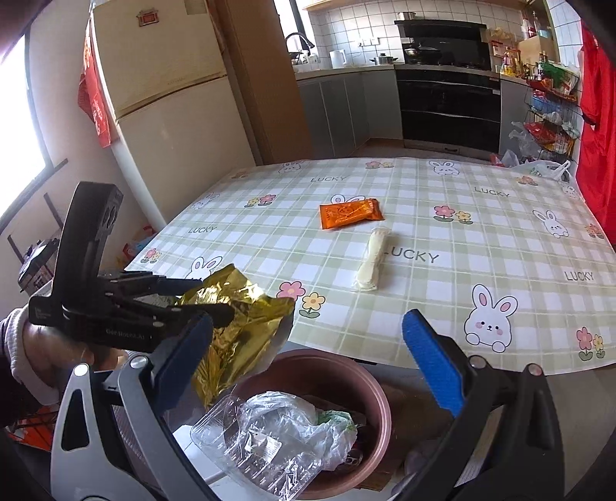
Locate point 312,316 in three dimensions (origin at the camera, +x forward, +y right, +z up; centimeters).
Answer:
(29.5, 0.5, -8.9)

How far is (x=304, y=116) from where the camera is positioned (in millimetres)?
1081

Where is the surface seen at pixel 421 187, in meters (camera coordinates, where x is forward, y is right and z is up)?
(0.474, 0.251, 0.131)

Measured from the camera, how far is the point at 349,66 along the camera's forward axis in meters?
2.028

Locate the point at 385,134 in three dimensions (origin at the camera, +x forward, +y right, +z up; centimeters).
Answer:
(196.3, 72.0, 105.1)

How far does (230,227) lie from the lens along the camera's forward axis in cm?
51.6

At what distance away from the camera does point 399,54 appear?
5.500ft

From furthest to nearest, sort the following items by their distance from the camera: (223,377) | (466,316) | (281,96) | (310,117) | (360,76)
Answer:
(360,76), (310,117), (281,96), (466,316), (223,377)

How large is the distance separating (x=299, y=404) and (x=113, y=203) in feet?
1.089

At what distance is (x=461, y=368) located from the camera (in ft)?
0.202

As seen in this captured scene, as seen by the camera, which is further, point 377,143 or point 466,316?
point 377,143

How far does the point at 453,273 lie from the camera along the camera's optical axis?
0.946ft

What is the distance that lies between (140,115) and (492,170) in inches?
41.58

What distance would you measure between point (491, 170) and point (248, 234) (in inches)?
25.49

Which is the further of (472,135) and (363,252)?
(472,135)

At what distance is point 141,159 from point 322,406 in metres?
0.865

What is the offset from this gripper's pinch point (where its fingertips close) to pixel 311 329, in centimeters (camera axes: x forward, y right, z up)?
(15.2, 0.3, -6.5)

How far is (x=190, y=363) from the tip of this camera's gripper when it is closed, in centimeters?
7.1

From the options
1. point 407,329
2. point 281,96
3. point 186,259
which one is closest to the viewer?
point 407,329

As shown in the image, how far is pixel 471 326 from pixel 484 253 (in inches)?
5.41

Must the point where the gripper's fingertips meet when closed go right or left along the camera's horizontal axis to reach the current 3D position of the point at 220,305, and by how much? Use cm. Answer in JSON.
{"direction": "left", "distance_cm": 6.9}

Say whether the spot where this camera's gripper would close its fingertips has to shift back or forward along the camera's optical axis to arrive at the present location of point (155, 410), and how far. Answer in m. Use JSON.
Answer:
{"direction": "back", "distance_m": 0.083}

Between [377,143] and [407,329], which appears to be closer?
[407,329]

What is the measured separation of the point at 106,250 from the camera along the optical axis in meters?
0.961

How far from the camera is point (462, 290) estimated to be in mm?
264

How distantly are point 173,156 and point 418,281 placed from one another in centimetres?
79.5

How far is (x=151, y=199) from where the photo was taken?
663 mm
